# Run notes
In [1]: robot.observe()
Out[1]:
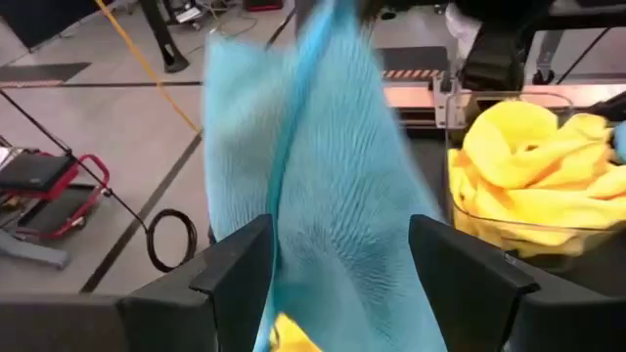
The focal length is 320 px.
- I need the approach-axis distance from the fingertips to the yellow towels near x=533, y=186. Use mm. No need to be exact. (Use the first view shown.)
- 240 millimeters
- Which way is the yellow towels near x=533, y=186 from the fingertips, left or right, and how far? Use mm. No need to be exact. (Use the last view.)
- 238 millimeters right
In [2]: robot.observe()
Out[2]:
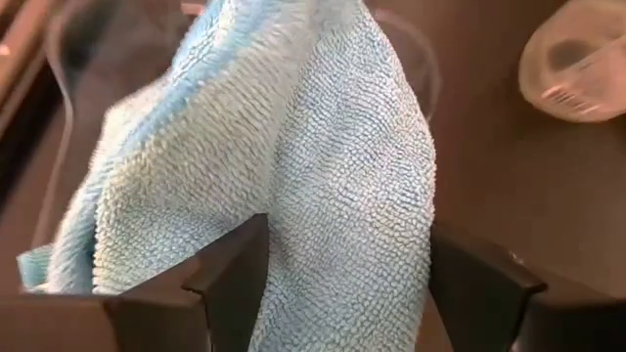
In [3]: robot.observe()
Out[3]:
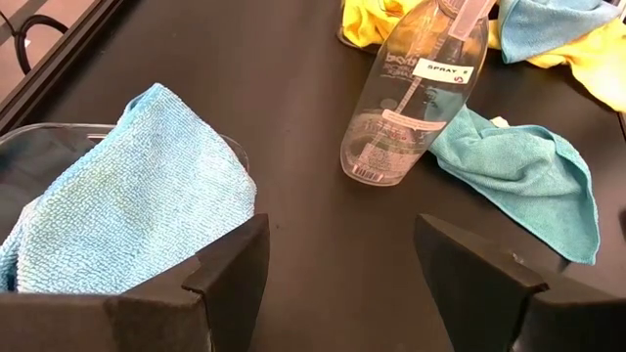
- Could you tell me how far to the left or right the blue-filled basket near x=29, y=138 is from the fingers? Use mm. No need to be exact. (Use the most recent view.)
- 294 millimeters left
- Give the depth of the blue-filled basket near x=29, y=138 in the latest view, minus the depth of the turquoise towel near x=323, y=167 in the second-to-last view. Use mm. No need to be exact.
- 203 millimeters
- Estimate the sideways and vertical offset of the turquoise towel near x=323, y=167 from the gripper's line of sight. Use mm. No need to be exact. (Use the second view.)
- 8 millimeters left / 22 millimeters up
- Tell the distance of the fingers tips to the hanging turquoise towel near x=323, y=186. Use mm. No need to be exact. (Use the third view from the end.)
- 25 millimeters
